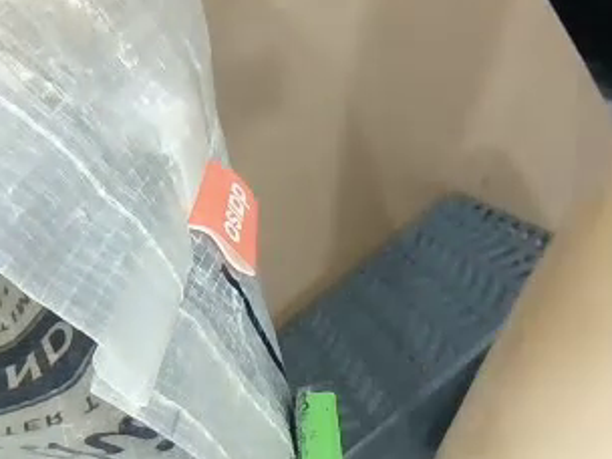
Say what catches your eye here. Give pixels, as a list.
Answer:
- small orange tag (222, 216)

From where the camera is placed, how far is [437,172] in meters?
0.415

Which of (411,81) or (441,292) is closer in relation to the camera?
(441,292)

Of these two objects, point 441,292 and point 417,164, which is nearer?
point 441,292

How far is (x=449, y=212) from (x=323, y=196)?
0.070 metres

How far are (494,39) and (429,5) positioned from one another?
4.6 centimetres

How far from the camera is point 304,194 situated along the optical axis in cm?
39.3

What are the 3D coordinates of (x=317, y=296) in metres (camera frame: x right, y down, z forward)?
(0.006, 0.038, 0.414)

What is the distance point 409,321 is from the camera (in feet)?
1.099

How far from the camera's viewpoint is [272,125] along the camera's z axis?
1.232ft

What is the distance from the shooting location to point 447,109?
0.404 meters

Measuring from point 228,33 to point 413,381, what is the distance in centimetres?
18.8

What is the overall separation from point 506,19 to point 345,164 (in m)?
0.127

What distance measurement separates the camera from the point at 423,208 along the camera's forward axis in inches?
16.50

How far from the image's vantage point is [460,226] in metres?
0.373

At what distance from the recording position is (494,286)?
1.026 feet

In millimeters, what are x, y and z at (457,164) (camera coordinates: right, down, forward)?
(88, -38, 417)
